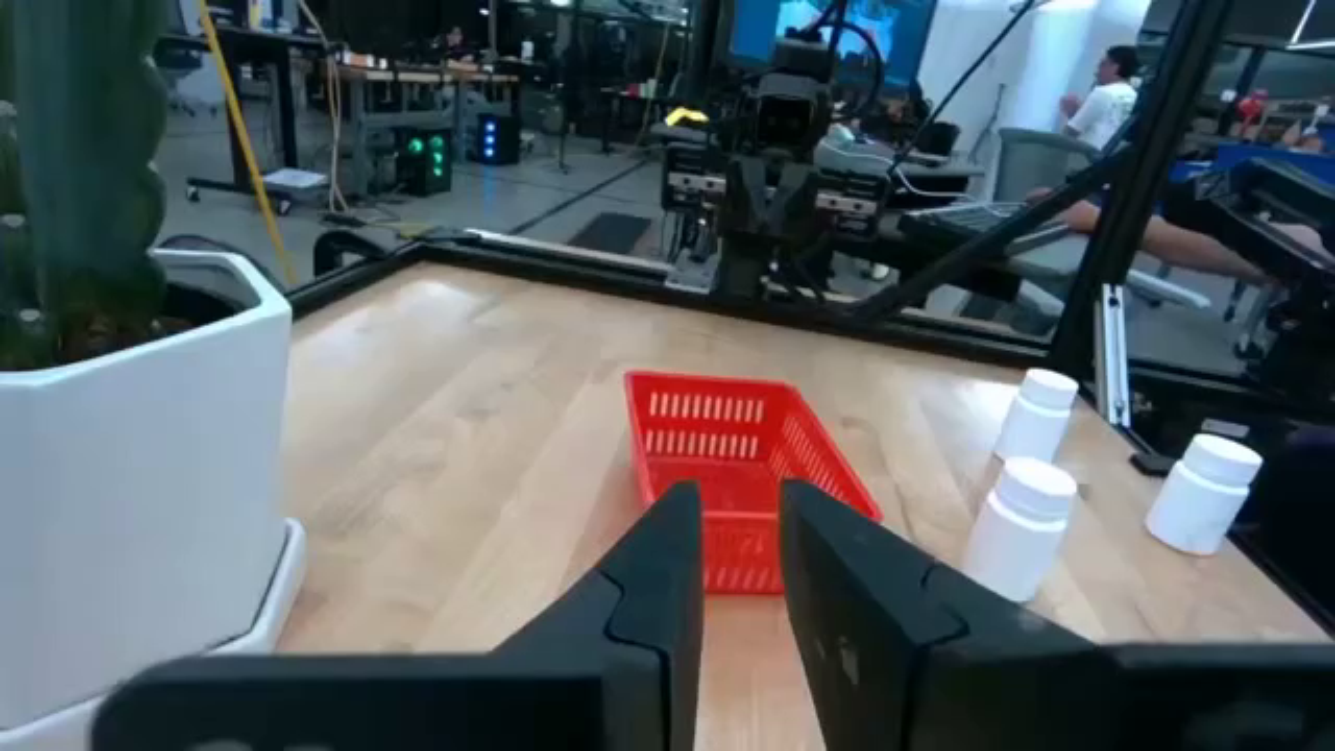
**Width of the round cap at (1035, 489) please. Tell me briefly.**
3.6 cm or so.

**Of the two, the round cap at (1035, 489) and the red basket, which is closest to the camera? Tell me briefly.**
The round cap is in front.

